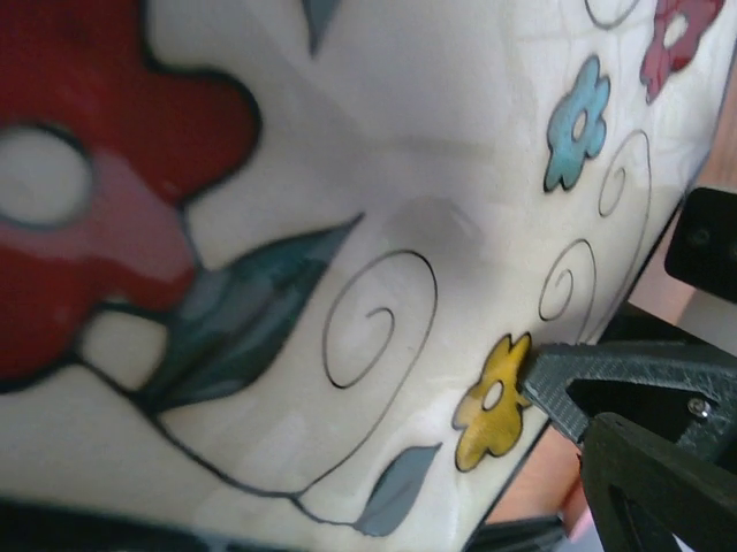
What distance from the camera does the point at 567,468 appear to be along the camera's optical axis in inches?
18.48

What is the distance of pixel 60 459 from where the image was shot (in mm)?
62

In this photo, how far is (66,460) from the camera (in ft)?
0.206

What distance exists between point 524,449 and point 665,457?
11.3 cm

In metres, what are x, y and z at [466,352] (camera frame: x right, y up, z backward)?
(0.029, -0.021, -0.128)

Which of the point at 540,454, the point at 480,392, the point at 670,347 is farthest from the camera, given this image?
the point at 540,454

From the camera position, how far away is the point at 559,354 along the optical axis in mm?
156

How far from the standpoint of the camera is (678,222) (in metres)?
0.196

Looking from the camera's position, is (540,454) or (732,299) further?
(540,454)

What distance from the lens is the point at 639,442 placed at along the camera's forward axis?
75 millimetres

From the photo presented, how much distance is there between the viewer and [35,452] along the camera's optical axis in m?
0.060

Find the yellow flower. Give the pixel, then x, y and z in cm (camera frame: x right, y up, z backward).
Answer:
(493, 400), at (4.3, -4.1, -14.9)

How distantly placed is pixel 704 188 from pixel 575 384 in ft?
0.335

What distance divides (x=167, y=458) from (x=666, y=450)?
0.082 m

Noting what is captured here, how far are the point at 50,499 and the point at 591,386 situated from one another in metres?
0.176

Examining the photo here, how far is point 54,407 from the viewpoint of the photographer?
0.199 ft

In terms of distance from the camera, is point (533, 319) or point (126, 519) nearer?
point (126, 519)

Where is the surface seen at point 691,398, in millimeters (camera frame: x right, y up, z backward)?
(119, -44, -162)
